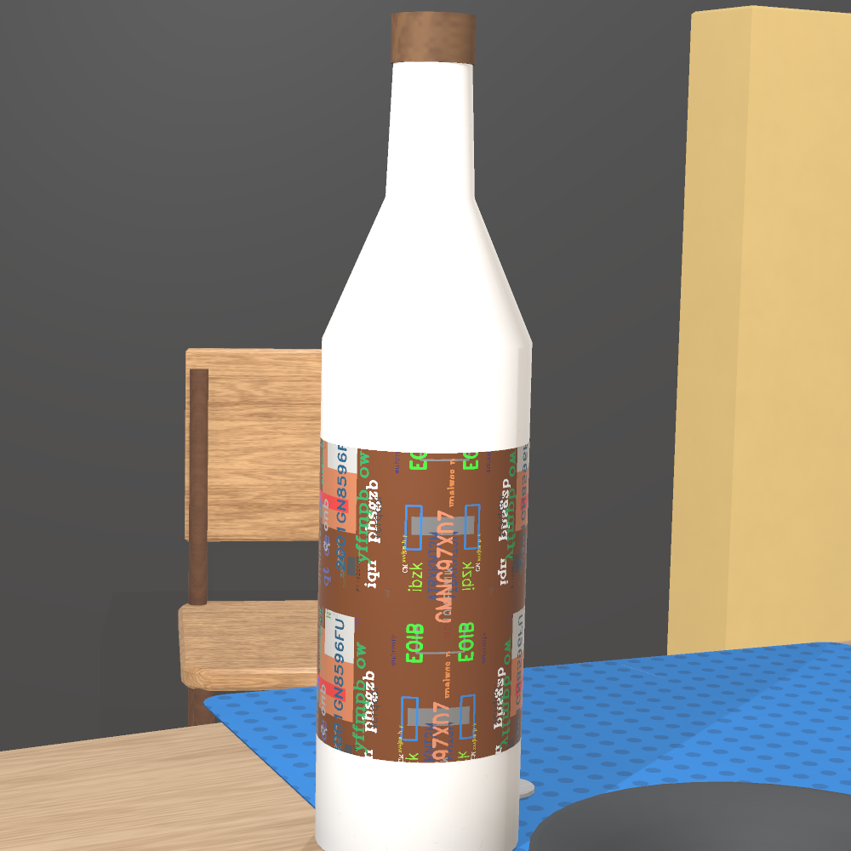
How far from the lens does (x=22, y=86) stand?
292.0cm

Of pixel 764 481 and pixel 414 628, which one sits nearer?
pixel 414 628

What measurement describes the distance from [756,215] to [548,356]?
45.5 centimetres

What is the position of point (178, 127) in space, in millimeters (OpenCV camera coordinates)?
(-386, -466, 2961)

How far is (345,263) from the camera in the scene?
302.6cm

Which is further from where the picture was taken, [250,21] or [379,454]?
[250,21]

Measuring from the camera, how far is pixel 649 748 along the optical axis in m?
0.825

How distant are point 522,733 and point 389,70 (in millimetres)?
2265

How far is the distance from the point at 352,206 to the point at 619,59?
490 mm

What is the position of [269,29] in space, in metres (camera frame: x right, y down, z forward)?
(-0.244, -0.619, 2.962)

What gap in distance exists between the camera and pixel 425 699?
0.663 metres

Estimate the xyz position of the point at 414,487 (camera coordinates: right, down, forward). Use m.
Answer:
(-0.004, 0.021, 0.654)

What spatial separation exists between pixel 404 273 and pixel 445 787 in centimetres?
18.1

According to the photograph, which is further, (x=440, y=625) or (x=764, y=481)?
(x=764, y=481)

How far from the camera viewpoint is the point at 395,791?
668mm

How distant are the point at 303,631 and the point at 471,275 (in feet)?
6.923

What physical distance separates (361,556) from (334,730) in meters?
0.066

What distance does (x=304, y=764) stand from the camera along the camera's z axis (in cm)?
79.2

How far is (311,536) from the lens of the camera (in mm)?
2904

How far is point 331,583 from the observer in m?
0.676

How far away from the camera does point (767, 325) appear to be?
2.835 meters
